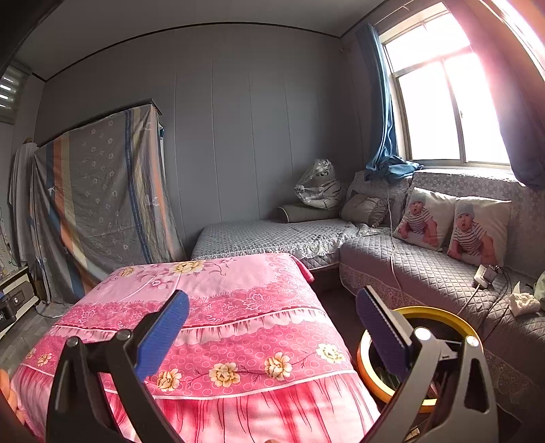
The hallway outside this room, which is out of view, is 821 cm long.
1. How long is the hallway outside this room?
The hallway is 821 cm long.
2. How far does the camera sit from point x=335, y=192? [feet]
6.8 feet.
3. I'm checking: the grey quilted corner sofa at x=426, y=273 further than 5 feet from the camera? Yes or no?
No.
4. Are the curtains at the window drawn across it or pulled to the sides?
The curtains are pulled to the sides, leaving the window uncovered.
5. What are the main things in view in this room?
Pink floral cloth, grey quilted sofa, cushions, window, curtains, yellow-rimmed bin, striped cloth cover, gripper jaws
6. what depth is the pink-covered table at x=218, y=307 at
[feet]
1.5 feet.
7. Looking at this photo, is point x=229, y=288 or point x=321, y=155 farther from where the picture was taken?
Point x=321, y=155.
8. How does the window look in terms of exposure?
The window is overexposed, so its panes look almost pure white.
